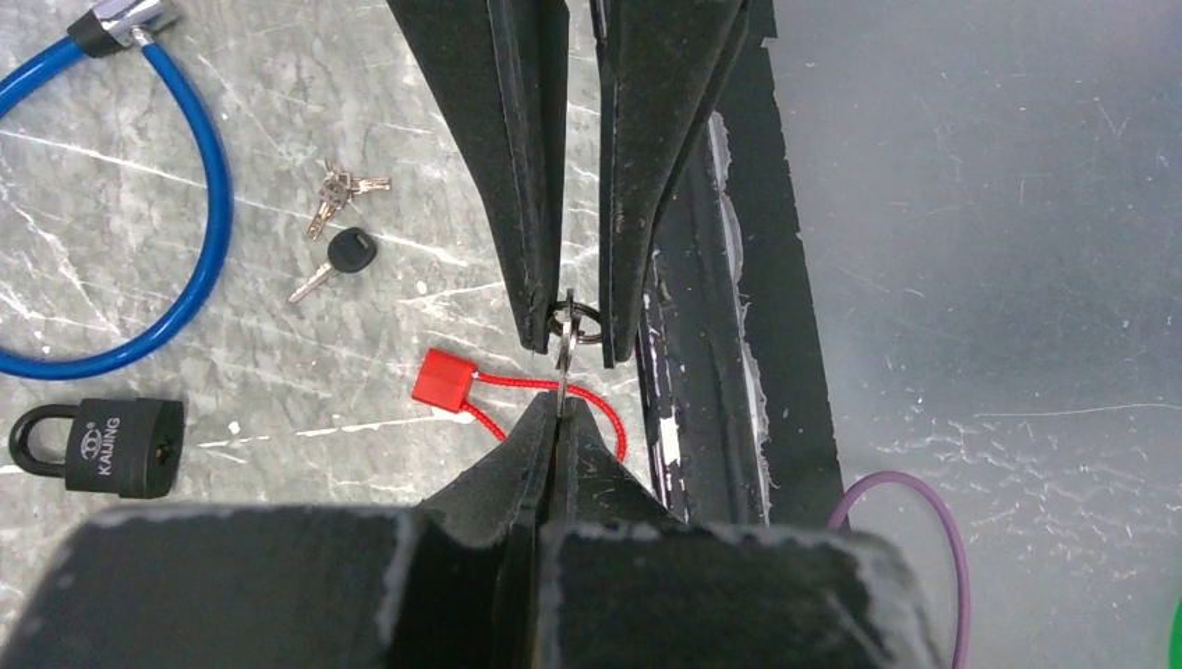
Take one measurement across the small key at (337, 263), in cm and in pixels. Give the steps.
Real size ≈ 5.6 cm
Edges: (305, 296), (367, 234)
Size in pixels = √((367 - 305)² + (296 - 234)²) = 88 px
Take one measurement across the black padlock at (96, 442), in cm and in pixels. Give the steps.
Real size ≈ 5.1 cm
Edges: (96, 400), (96, 491)
Size in pixels = 491 - 400 = 91 px
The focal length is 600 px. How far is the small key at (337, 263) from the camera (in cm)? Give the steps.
Distance from the camera = focal length · real size / size in pixels = 600 · 5.6 / 88 = 38.2 cm
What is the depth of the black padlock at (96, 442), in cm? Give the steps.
Distance from the camera = focal length · real size / size in pixels = 600 · 5.1 / 91 = 33.6 cm
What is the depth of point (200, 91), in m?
0.392
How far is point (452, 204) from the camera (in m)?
0.399
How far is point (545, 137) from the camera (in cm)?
9.6
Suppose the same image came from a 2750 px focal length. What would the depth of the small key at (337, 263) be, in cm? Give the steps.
Distance from the camera = focal length · real size / size in pixels = 2750 · 5.6 / 88 = 175.0 cm
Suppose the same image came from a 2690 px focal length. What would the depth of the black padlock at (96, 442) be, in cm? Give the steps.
Distance from the camera = focal length · real size / size in pixels = 2690 · 5.1 / 91 = 150.8 cm
